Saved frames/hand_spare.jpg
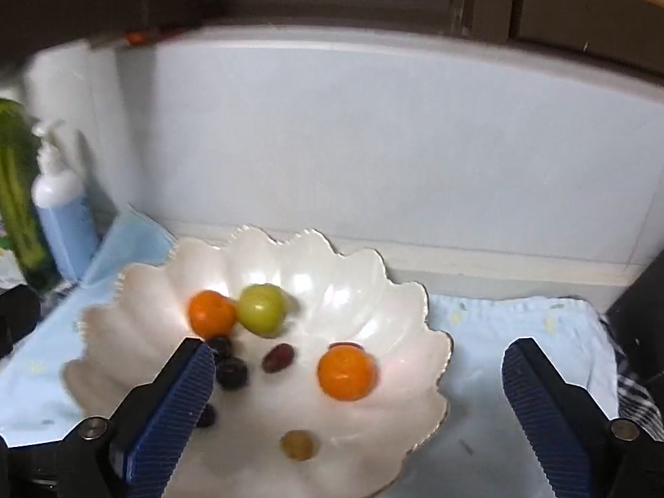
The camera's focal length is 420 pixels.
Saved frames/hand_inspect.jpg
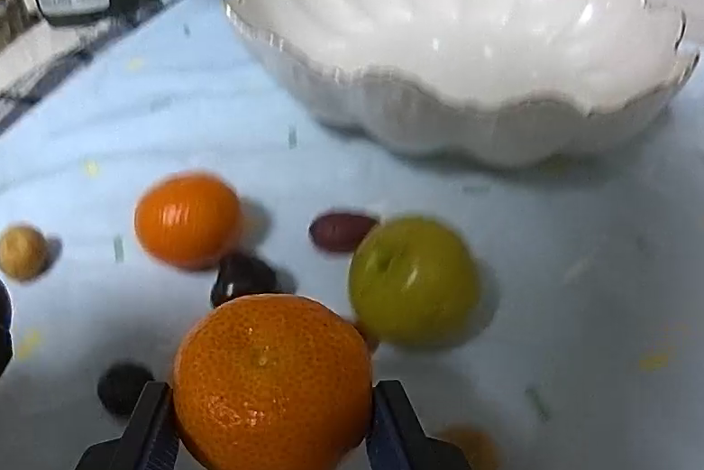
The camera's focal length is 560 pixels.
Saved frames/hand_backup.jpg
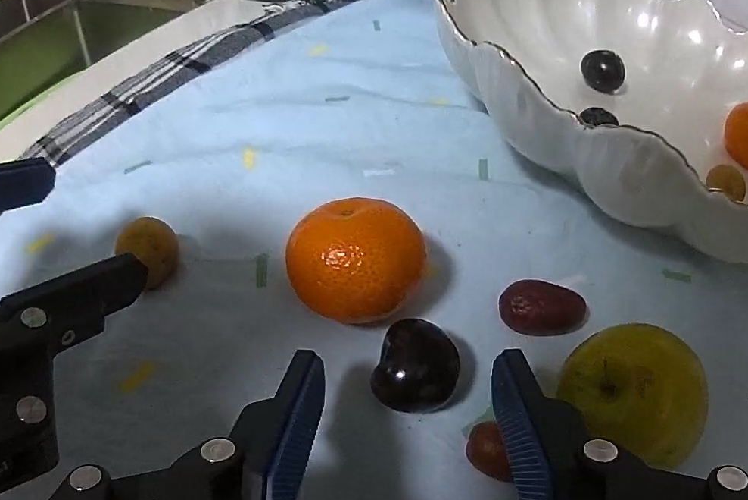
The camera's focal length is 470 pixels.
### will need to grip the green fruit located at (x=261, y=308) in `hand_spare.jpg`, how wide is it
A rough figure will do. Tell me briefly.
Looks like 5 centimetres.

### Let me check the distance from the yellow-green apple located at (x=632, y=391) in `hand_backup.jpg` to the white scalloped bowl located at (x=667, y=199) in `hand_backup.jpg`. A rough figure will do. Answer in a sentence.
My estimate is 7 centimetres.

